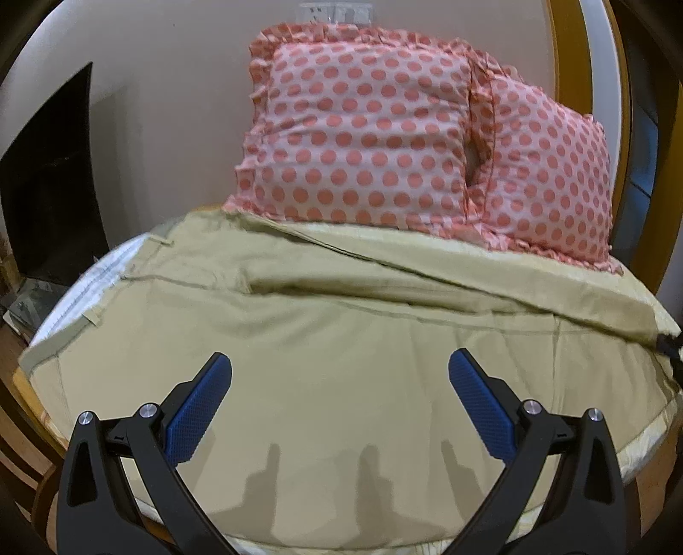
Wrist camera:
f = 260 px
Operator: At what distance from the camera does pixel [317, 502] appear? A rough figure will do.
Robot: 107 mm
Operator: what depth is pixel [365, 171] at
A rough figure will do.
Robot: 428 mm
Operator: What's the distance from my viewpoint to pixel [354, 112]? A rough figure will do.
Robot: 405 mm
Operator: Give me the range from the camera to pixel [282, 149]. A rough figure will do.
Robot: 430 mm
